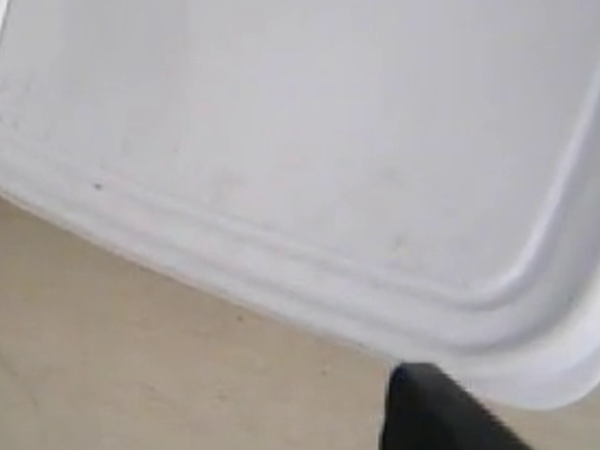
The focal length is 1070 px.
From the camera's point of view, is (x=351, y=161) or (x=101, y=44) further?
(x=101, y=44)

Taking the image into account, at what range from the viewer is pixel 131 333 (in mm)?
317

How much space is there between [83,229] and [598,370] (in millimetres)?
123

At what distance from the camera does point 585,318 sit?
17.0 centimetres

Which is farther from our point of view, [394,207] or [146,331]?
[146,331]

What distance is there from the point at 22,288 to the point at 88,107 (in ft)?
0.378

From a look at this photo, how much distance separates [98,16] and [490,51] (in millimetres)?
106

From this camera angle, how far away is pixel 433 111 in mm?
198

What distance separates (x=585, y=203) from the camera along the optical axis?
17.5cm

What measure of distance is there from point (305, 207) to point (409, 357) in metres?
0.038

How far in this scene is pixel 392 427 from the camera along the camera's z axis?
0.109m

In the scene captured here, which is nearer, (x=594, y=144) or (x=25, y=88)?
(x=594, y=144)

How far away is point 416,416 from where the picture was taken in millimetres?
104

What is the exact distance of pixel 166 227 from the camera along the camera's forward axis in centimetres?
23.2

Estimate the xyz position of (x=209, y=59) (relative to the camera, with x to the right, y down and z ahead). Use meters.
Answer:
(-0.020, -0.036, 0.233)

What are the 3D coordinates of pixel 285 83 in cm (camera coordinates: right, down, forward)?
(-0.3, -2.9, 22.0)

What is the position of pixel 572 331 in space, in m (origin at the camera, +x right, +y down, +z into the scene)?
(0.041, 0.016, 0.171)

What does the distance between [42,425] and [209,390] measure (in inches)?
2.80

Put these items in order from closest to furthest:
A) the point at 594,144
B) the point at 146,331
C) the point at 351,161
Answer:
the point at 594,144, the point at 351,161, the point at 146,331

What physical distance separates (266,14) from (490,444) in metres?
0.145

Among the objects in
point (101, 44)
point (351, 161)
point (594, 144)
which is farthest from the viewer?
point (101, 44)

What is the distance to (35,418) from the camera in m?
0.337

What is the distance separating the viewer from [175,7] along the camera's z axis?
24.2 cm
